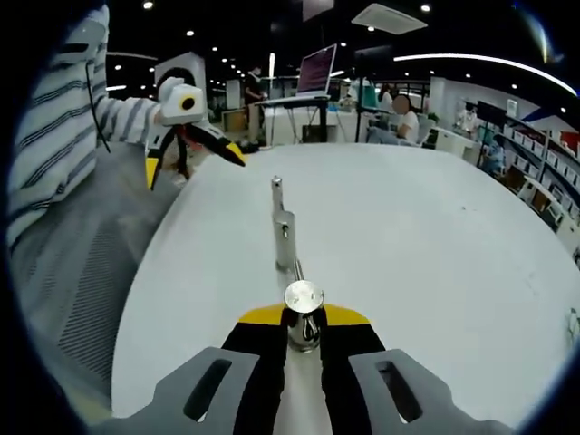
| farther item, point x=364, y=120 vs point x=168, y=99 | point x=364, y=120 |
| camera range gap point x=427, y=164 over point x=397, y=198 | 200 mm |
| proximity winner point x=301, y=226 vs point x=414, y=343 | point x=414, y=343 |
